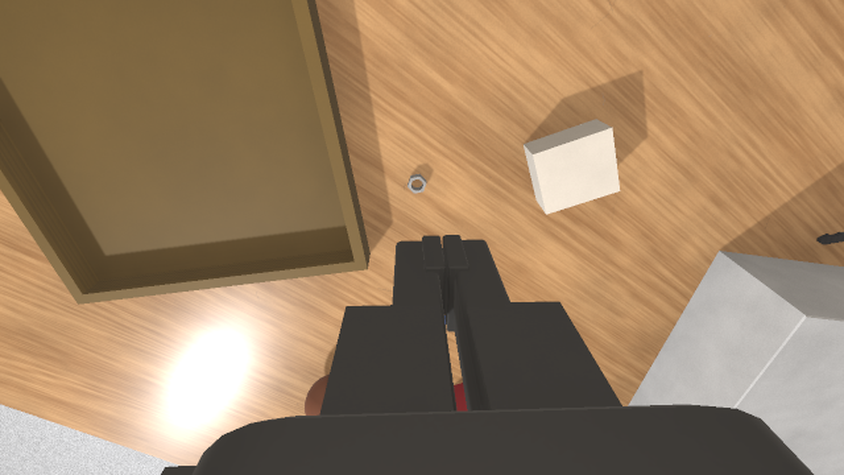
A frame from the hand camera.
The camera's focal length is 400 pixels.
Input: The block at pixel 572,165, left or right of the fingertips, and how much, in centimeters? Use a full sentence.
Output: The side offset from the fingertips to the block at pixel 572,165 works out to 8cm to the right.
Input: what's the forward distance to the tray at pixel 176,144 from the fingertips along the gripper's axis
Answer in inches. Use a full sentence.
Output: In the gripper's forward direction, the gap from the tips to the tray at pixel 176,144 measures 4in.
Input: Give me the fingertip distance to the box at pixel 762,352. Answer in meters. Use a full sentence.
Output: The distance from the fingertips to the box at pixel 762,352 is 0.21m.
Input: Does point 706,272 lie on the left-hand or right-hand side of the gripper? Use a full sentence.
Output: Measured against the claw, point 706,272 lies right.
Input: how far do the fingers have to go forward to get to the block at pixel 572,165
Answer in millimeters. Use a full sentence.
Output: Moving straight along its axis, the tool tip reaches the level of the block at pixel 572,165 after 84mm.
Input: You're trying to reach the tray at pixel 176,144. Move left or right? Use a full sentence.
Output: The tray at pixel 176,144 lies to the gripper's left.
